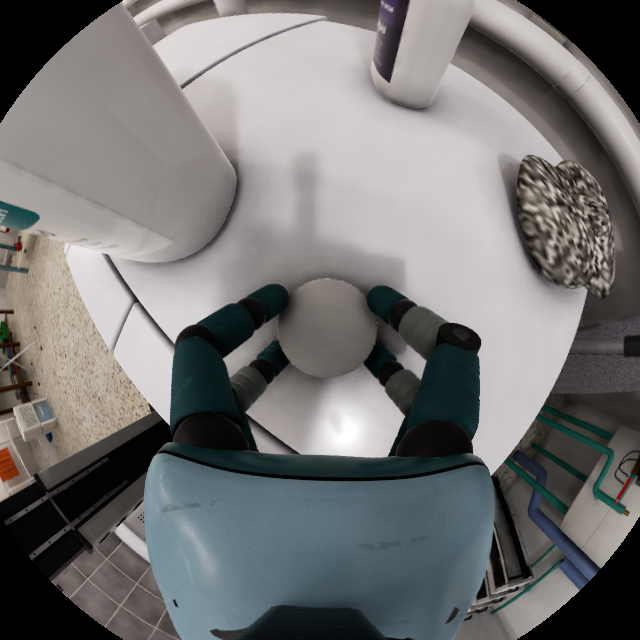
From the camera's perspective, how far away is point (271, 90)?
14.8 cm

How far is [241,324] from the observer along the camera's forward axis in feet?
0.288

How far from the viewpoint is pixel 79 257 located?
158 mm

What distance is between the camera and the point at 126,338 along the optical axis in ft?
0.510

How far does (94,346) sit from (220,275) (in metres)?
1.792

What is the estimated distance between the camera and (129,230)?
0.273 feet

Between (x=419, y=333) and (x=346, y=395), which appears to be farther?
(x=346, y=395)

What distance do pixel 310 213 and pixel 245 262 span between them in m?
0.058

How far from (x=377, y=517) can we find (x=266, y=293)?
0.097m

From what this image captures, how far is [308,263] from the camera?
149 mm

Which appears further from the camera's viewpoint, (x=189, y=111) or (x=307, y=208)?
(x=307, y=208)

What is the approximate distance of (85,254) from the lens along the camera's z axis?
15.8 centimetres

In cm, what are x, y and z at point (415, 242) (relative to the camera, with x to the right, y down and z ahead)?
(6.9, -5.6, 14.6)

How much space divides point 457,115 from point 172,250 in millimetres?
308

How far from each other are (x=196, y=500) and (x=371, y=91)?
0.985 feet

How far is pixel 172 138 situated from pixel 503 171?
27.6cm

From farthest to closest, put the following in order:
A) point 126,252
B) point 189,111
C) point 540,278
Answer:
point 540,278 → point 126,252 → point 189,111

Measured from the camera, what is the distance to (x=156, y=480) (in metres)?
0.025

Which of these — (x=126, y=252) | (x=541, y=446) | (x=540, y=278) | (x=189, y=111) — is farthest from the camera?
(x=541, y=446)

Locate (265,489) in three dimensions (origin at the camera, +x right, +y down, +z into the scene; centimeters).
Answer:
(-0.8, 2.6, 2.7)

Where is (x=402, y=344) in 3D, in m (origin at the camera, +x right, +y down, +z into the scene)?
(0.056, 0.017, 0.147)

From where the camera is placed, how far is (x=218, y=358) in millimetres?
67

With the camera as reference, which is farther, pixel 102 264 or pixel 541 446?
pixel 541 446
